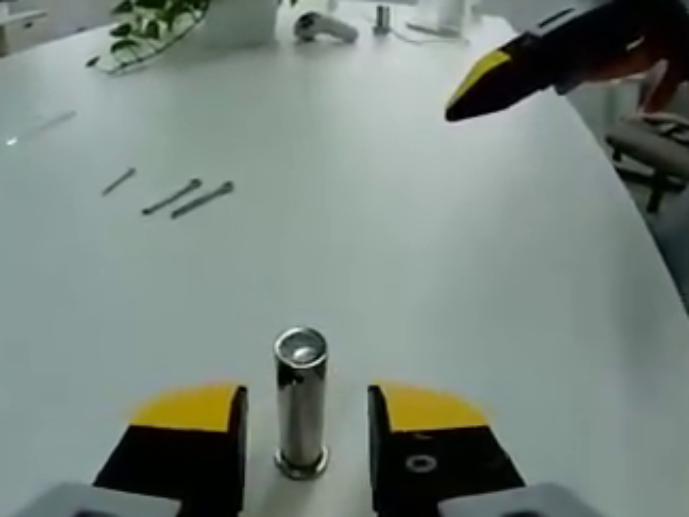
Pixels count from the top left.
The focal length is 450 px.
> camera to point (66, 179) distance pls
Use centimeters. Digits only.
29.7
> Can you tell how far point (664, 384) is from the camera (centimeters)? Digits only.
17.1
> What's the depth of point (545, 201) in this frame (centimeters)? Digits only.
30.8
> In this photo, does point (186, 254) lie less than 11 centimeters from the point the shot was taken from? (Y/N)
N
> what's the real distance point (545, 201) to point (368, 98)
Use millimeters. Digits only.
253
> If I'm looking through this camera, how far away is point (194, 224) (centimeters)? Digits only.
26.2
